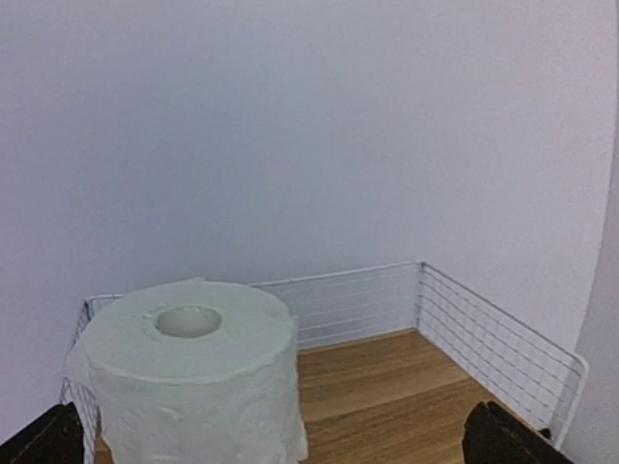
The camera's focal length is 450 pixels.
Suppose a robot drags the top board at x=421, y=398 a little to the right. Relative to the image, is that away from the centre or toward the centre?
(A) away from the centre
(B) toward the centre

A

Panning which way, left or right, would be a mistake if you want the top board at x=421, y=398 centred in the shot?
(A) right
(B) left

B

